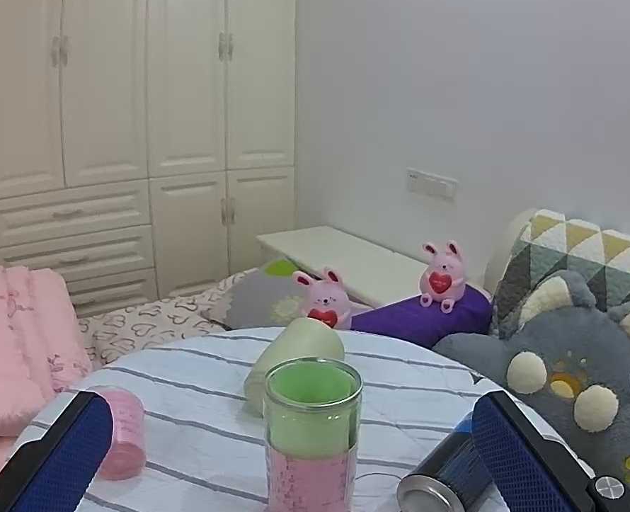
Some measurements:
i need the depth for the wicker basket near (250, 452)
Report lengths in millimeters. This photo doesn't show any wicker basket.
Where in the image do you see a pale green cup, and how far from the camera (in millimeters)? (296, 367), 302 mm
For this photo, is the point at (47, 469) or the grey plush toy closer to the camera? It's the point at (47, 469).
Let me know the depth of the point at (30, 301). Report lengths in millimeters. Its depth is about 1108 mm.
